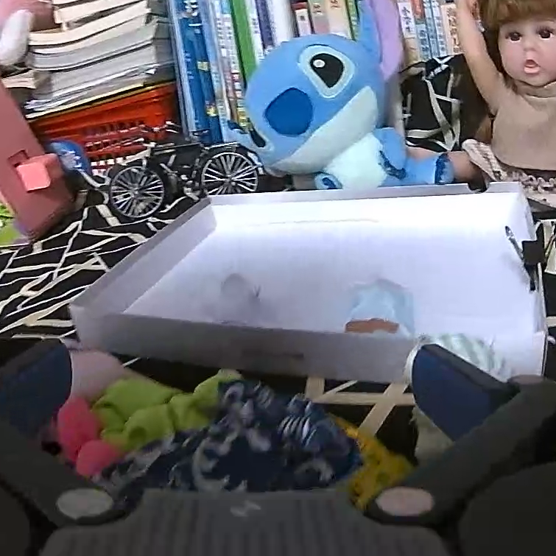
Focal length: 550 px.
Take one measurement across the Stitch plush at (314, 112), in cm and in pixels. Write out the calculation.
Actual size ~ 14.9 cm
Edge pixels: (245, 137), (389, 87)
Size in the image = sqrt((389 - 245)**2 + (137 - 87)**2) = 152 px
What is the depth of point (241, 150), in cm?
61.1
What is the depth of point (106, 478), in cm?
16.8
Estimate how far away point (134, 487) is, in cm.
16.4
